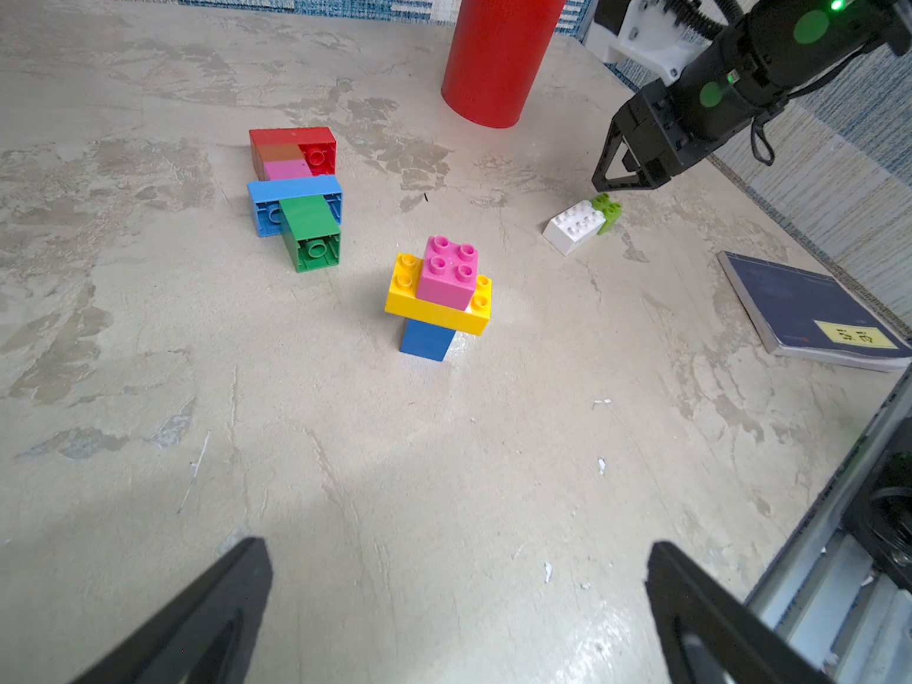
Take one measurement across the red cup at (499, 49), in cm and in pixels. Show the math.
Physical size ≈ 10.0 cm
Opposite edges: (454, 33), (540, 65)
Size in pixels = √((540 − 454)² + (65 − 33)²) = 92 px
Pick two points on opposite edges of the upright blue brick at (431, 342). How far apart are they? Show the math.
Physical size ≈ 3.1 cm
Opposite edges: (403, 335), (449, 347)
Size in pixels = √((449 − 403)² + (347 − 335)²) = 48 px
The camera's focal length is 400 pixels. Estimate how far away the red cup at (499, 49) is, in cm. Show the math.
Distance = focal length × physical size ÷ size in pixels = 400 × 10.0 ÷ 92 = 43.5 cm
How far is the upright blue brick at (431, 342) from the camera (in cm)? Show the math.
Distance = focal length × physical size ÷ size in pixels = 400 × 3.1 ÷ 48 = 25.8 cm
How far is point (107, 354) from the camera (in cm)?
22.1
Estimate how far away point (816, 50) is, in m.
0.24
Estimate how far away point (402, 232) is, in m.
0.34
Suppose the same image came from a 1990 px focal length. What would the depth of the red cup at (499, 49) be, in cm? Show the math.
Distance = focal length × physical size ÷ size in pixels = 1990 × 10.0 ÷ 92 = 216.3 cm
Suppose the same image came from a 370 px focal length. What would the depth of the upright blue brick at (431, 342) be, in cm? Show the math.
Distance = focal length × physical size ÷ size in pixels = 370 × 3.1 ÷ 48 = 23.9 cm
